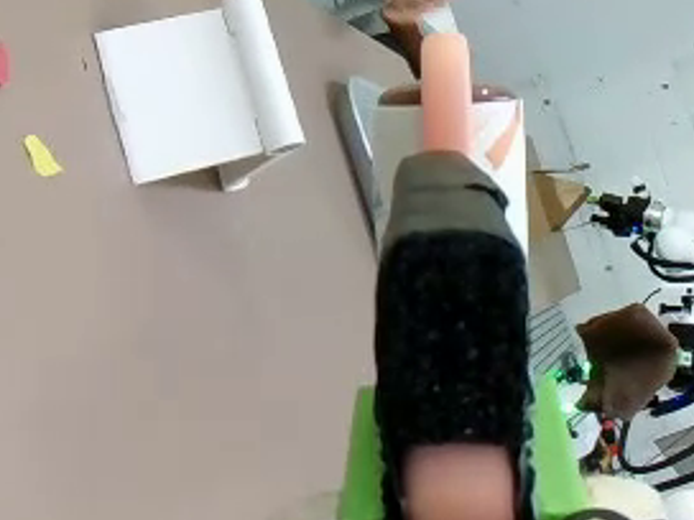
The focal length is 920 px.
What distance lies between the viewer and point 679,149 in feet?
12.40

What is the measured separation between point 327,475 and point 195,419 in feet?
0.55

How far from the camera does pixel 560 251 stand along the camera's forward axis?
8.992 ft

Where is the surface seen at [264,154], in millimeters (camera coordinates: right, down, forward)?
(-54, -68, 590)

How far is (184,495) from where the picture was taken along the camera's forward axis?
0.50m

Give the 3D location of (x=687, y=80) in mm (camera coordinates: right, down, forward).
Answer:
(1477, -779, 3769)

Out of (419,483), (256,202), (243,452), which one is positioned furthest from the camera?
(256,202)

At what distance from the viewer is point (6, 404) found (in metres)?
0.40

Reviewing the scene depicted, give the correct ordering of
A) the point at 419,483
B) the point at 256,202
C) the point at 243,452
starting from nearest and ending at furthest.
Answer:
the point at 419,483, the point at 243,452, the point at 256,202

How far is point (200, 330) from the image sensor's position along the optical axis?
0.58 m

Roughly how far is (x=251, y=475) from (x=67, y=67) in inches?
10.83

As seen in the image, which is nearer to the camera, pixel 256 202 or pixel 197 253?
pixel 197 253

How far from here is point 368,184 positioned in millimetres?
978

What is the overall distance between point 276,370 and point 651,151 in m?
3.49

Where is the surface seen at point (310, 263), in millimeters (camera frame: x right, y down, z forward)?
(-32, 4, 775)

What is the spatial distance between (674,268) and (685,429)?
0.56 m

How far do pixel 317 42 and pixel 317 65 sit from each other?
0.04 meters

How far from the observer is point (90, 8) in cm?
57.0

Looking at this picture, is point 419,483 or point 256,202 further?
point 256,202

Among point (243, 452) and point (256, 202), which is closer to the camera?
point (243, 452)

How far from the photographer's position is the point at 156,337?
0.53 meters

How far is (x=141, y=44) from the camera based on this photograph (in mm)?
572

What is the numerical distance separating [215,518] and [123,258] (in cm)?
15.9
